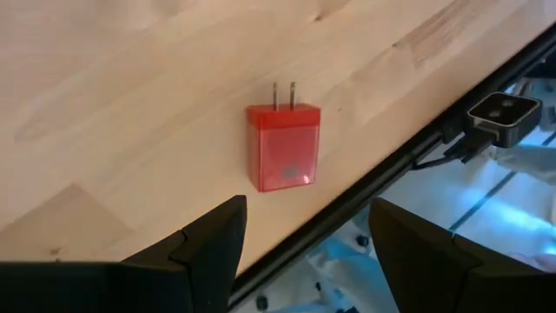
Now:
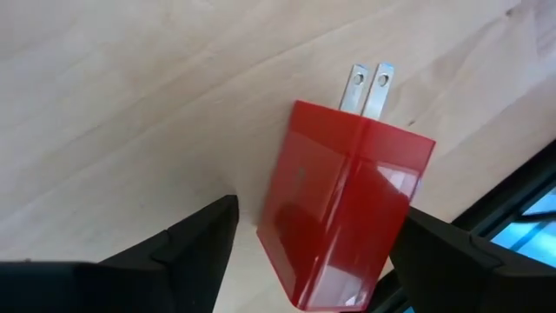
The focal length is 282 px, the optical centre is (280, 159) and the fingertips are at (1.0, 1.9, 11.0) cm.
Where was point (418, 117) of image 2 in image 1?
[343, 106]
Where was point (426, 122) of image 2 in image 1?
[349, 107]
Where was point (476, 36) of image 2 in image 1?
[376, 59]
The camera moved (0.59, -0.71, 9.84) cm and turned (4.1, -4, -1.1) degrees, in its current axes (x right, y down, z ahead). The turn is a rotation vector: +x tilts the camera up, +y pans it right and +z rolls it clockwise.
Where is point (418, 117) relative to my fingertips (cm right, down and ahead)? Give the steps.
Match in image 1: (343, 106)
Lens distortion: small
Without the rotation = (343, 106) rotated by (-4.1, 4, 1.1) degrees = (364, 127)
Shift in x = 364 - 418 = -54 px
Pixels from centre = 364 - 280 = 84 px
Depth = (focal length · move right - pixels from centre · move ahead) / shift = (282 · 0.59 - 84 · 9.84) / (-54) = (166.38 - 826.56) / (-54) = -660.18 / (-54) = 12.2 cm
Right of the camera = (x - centre x) · depth / focal length = (418 - 280) · 12.2 / 282 = 6.0 cm
Down from the camera = (y - centre y) · depth / focal length = (117 - 159) · 12.2 / 282 = -1.8 cm
Offset = (right, down, depth) - fingertips = (6.0, -1.8, 12.2) - (1.0, 1.9, 11.0) = (5.0, -3.7, 1.2) cm
If I closed now, would that point be between the fingertips? no
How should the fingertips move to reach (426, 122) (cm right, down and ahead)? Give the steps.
Match in image 1: (349, 107)
Lens distortion: small
Without the rotation = (349, 107) rotated by (-4.1, 4, 1.1) degrees = (370, 128)
Shift in x = 370 - 426 = -56 px
Pixels from centre = 370 - 280 = 90 px
Depth = (focal length · move right - pixels from centre · move ahead) / shift = (282 · 0.59 - 90 · 9.84) / (-56) = (166.38 - 885.6) / (-56) = -719.22 / (-56) = 12.8 cm
Right of the camera = (x - centre x) · depth / focal length = (426 - 280) · 12.8 / 282 = 6.6 cm
Down from the camera = (y - centre y) · depth / focal length = (122 - 159) · 12.8 / 282 = -1.7 cm
Offset = (right, down, depth) - fingertips = (6.6, -1.7, 12.8) - (1.0, 1.9, 11.0) = (5.6, -3.6, 1.8) cm
If I closed now, would that point be between the fingertips? no
